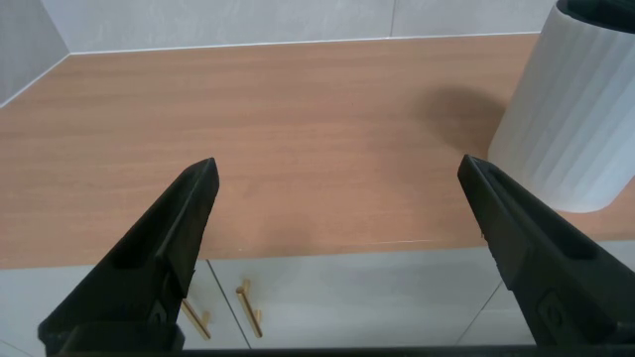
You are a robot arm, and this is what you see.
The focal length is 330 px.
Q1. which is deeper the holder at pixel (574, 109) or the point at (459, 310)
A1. The point at (459, 310)

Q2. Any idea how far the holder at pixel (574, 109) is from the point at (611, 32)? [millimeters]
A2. 71 mm

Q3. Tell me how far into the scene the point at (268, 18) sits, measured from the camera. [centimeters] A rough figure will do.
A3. 76 cm

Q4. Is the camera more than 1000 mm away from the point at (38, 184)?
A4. No

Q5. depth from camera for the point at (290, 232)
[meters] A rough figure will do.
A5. 0.38 m

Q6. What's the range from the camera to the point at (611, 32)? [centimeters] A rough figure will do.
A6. 27 cm

